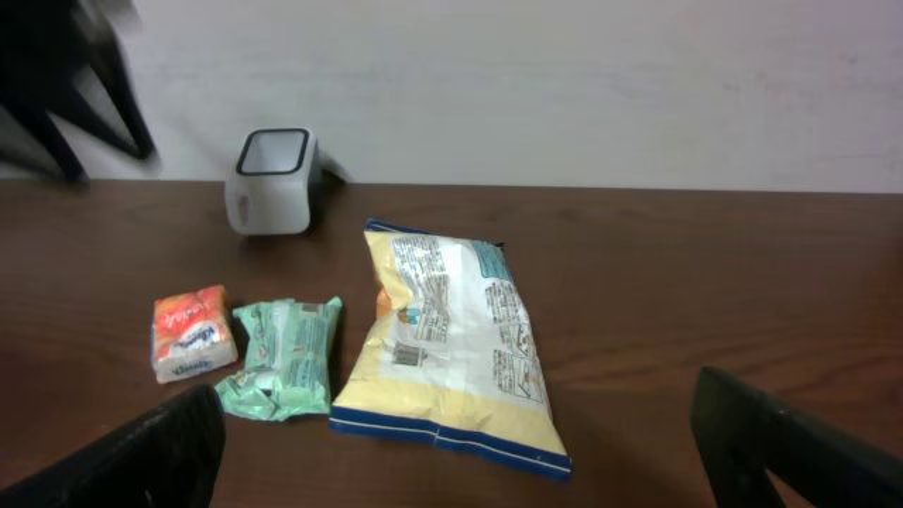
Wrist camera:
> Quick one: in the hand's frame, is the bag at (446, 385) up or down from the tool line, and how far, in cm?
down 9.6
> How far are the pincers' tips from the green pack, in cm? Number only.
21.4
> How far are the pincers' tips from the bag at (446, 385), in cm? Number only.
15.5
